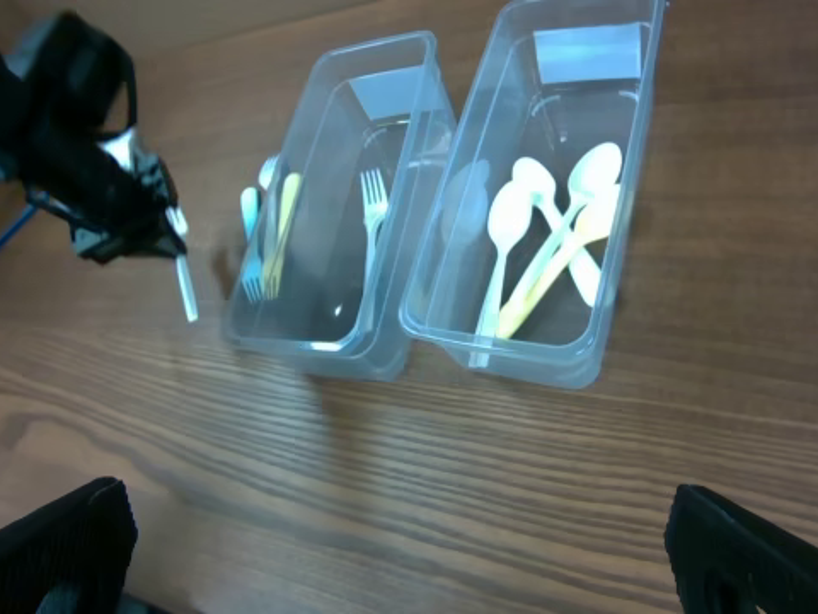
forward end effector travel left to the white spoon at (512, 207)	15.6 in
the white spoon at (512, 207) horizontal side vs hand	right
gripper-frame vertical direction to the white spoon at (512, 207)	down
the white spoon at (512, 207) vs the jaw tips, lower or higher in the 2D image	higher
